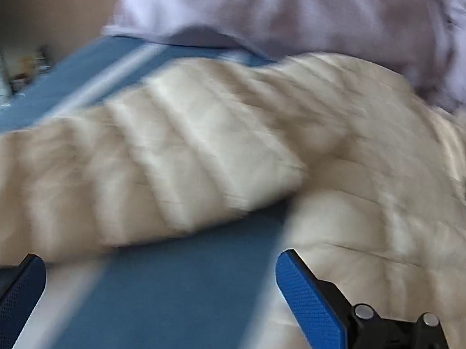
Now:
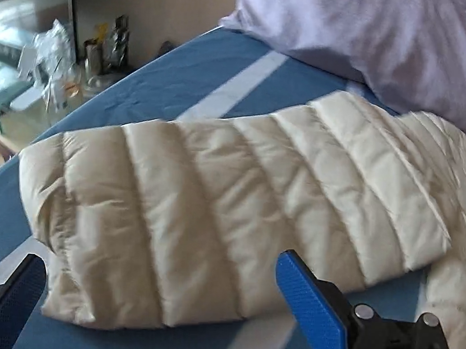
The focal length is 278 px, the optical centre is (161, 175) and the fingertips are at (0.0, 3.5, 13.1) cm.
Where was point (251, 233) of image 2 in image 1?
[53, 198]
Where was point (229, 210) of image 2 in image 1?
[40, 184]
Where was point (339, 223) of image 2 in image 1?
[143, 177]
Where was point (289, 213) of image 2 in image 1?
[88, 178]
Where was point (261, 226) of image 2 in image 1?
[65, 191]
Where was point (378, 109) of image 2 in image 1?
[228, 64]
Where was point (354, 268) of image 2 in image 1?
[159, 216]
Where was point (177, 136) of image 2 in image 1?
[14, 140]
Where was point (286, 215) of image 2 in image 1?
[85, 181]
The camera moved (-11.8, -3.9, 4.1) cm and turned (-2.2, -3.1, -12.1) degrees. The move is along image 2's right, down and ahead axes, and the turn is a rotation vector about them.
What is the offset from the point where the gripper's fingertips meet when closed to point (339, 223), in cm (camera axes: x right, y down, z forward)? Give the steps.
In image 1: (143, 177)
Lens distortion: too large to triangulate
Estimated depth ≈ 15.5 cm
Right of the camera ≈ 11.8 cm
Down from the camera ≈ 3.2 cm
Offset = (right, down, depth) − fingertips = (11.8, 3.2, 15.5) − (0.0, 3.5, 13.1) = (11.8, -0.3, 2.4) cm
Would the fingertips close on that exact spot? no
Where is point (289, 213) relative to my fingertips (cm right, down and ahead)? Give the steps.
In image 1: (88, 178)
Lens distortion: too large to triangulate
Estimated depth ≈ 16.0 cm
Right of the camera ≈ 8.0 cm
Down from the camera ≈ 2.4 cm
Offset = (right, down, depth) − fingertips = (8.0, 2.4, 16.0) − (0.0, 3.5, 13.1) = (8.0, -1.1, 2.9) cm
Would the fingertips close on that exact spot? no
